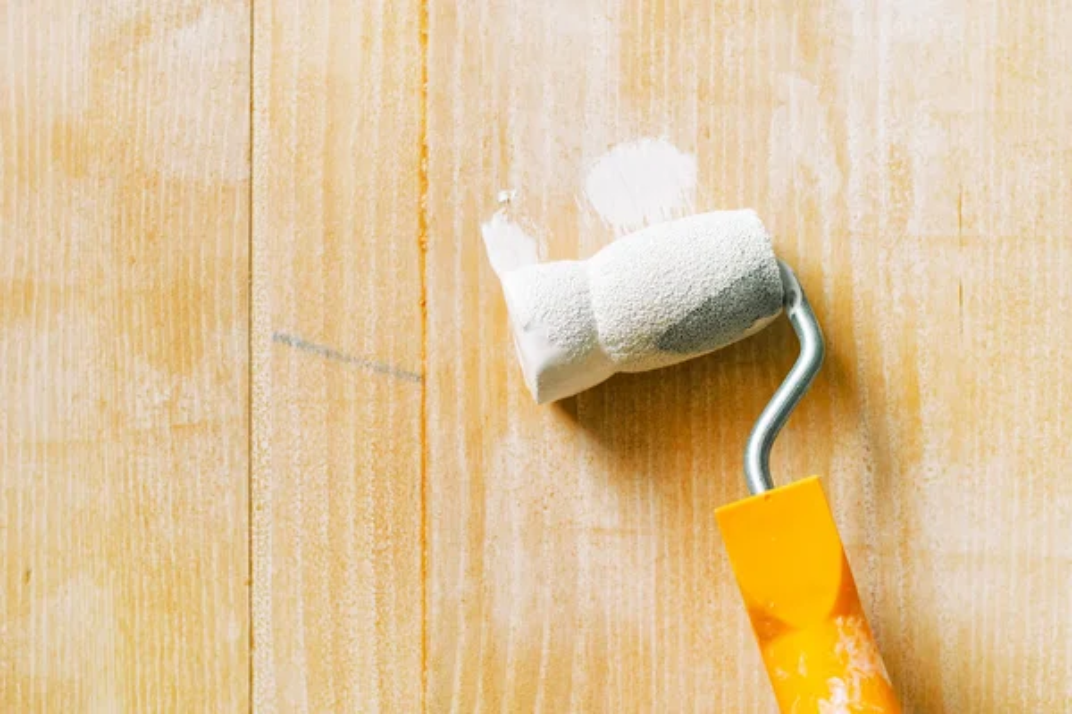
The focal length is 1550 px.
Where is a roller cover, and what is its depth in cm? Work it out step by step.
Pixel: (644, 300)
Endpoints: (515, 343), (772, 257)
Apparent span = sqrt((772 - 515)^2 + (343 - 257)^2) = 271 px
Real span: about 6.5 cm
Distance = focal length * real span / apparent span = 1550 * 6.5 / 271 = 37.2 cm
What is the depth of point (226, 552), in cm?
40.5
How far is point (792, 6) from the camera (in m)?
0.394
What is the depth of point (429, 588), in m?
0.401
